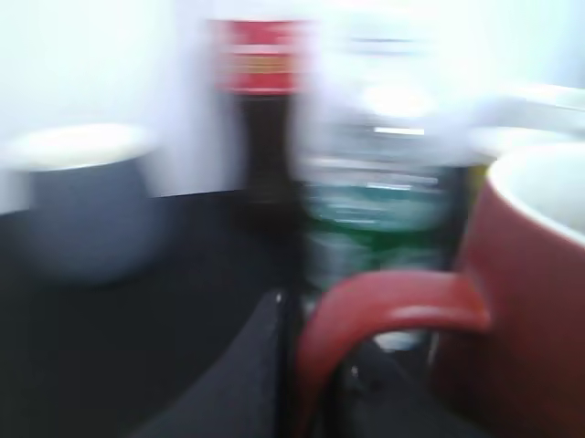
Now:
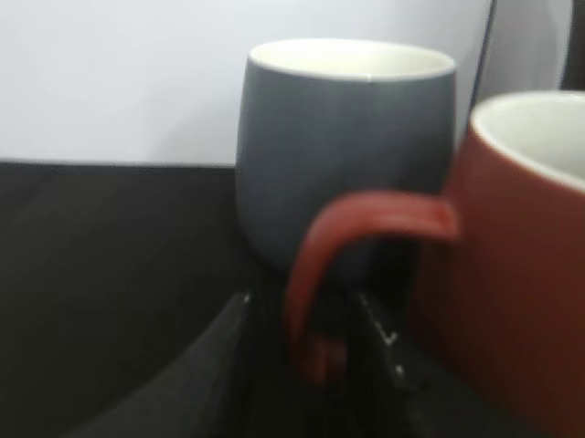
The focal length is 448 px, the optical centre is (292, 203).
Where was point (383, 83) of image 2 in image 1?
[107, 168]
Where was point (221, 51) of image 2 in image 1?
[33, 127]
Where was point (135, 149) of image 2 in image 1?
out of view
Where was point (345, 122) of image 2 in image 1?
[89, 191]
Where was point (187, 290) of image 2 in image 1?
[11, 299]
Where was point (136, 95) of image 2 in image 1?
out of view
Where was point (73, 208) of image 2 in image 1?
out of view
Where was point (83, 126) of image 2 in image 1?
out of view
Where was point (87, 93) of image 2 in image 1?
out of view
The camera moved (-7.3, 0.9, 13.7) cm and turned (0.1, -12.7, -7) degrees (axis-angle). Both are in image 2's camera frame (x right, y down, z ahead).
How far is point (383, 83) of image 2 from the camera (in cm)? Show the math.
In image 1: (107, 168)
Lens distortion: small
Without the rotation = (107, 168) rotated by (-0.1, 12.7, 7) degrees = (220, 156)
Parallax in x = 220 - 383 = -163 px
Pixels from centre = 220 - 292 = -72 px
Depth = (focal length * move right - pixels from centre * move ahead) / parallax = (448 * (-7.3) - (-72) * 13.7) / (-163) = (-3270.4 - (-986.4)) / (-163) = -2284 / (-163) = 14.0 cm
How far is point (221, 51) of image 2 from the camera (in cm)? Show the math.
In image 1: (33, 127)
Lens distortion: small
Without the rotation = (33, 127) rotated by (-0.1, 12.7, 7) degrees = (162, 112)
Parallax in y = 112 - 51 = 61 px
Pixels from centre = 112 - 203 = -91 px
Depth = (focal length * move down - pixels from centre * move ahead) / parallax = (448 * 0.9 - (-91) * 13.7) / 61 = (403.2 - (-1246.7)) / 61 = 1649.9 / 61 = 27.0 cm
